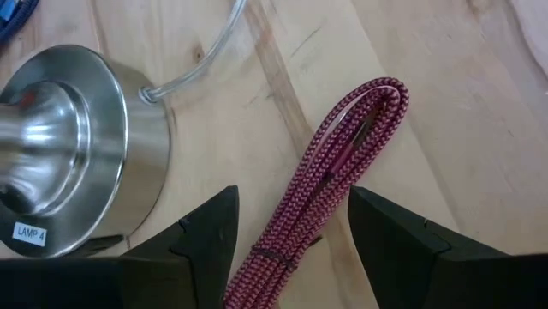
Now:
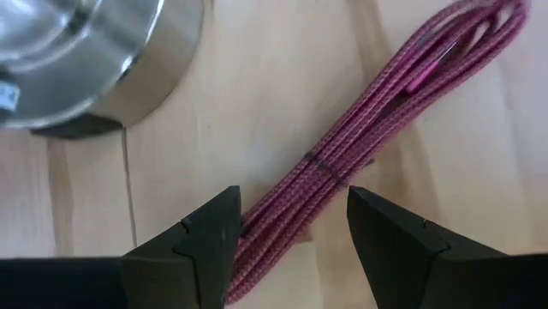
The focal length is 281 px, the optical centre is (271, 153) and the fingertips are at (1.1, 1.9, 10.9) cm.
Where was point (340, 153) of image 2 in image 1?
[284, 236]
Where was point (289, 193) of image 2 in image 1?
[247, 280]
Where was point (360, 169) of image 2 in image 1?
[306, 249]
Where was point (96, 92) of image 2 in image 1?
[98, 217]
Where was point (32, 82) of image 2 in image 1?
[56, 221]
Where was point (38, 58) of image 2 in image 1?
[60, 202]
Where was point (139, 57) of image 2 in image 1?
[123, 168]
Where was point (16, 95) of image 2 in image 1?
[44, 234]
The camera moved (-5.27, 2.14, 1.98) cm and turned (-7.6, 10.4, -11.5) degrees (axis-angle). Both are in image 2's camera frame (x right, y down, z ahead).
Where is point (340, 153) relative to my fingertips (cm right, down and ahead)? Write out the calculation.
In image 1: (284, 236)
Lens distortion: small
Corrected for the turn = (284, 236) rotated by (7.6, -10.4, 11.5) degrees = (220, 194)
Shift in x = 220 - 340 = -120 px
Pixels from centre = 220 - 271 = -51 px
Depth = (focal length * move right - pixels from centre * move ahead) / shift = (281 * (-5.27) - (-51) * 1.98) / (-120) = (-1480.87 - (-100.98)) / (-120) = -1379.89 / (-120) = 11.5 cm
Right of the camera = (x - centre x) * depth / focal length = (340 - 271) * 11.5 / 281 = 2.8 cm
Down from the camera = (y - centre y) * depth / focal length = (153 - 153) * 11.5 / 281 = 0.0 cm
From the fingertips = (right, down, depth) - fingertips = (2.8, 0.0, 11.5) - (1.1, 1.9, 10.9) = (1.7, -1.9, 0.6) cm
If I closed now, would that point be between the fingertips? maybe
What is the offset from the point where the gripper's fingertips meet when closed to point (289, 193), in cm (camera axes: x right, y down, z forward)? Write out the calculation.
In image 1: (247, 280)
Lens distortion: small
Corrected for the turn = (247, 280) rotated by (7.6, -10.4, 11.5) degrees = (176, 229)
Shift in x = 176 - 289 = -113 px
Pixels from centre = 176 - 271 = -95 px
Depth = (focal length * move right - pixels from centre * move ahead) / shift = (281 * (-5.27) - (-95) * 1.98) / (-113) = (-1480.87 - (-188.1)) / (-113) = -1292.77 / (-113) = 11.4 cm
Right of the camera = (x - centre x) * depth / focal length = (289 - 271) * 11.4 / 281 = 0.7 cm
Down from the camera = (y - centre y) * depth / focal length = (193 - 153) * 11.4 / 281 = 1.6 cm
From the fingertips = (right, down, depth) - fingertips = (0.7, 1.6, 11.4) - (1.1, 1.9, 10.9) = (-0.4, -0.3, 0.5) cm
If I closed now, would that point be between the fingertips? maybe
